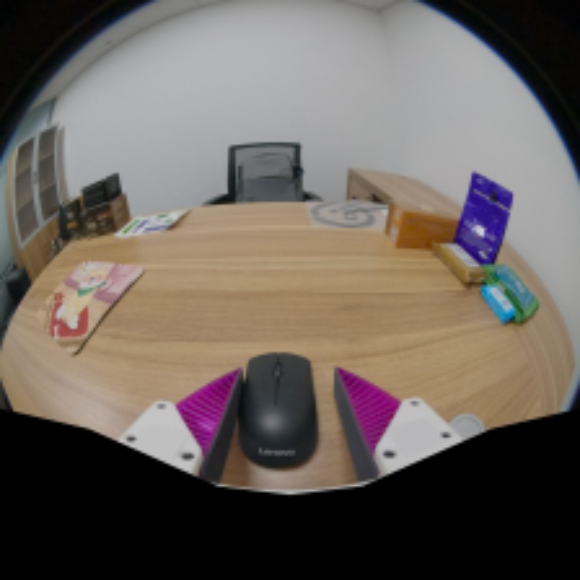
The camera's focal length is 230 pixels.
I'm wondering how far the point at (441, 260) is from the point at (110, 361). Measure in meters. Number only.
0.563
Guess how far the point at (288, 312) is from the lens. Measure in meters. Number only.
0.269
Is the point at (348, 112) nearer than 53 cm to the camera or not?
no
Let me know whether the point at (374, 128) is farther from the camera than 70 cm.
yes
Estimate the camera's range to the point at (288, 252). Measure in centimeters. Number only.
37.7
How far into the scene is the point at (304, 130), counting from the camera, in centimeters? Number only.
131.9
